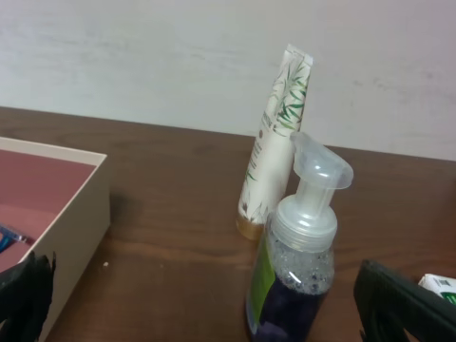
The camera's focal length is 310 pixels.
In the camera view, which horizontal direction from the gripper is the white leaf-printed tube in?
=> right
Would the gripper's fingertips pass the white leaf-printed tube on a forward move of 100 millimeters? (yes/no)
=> no
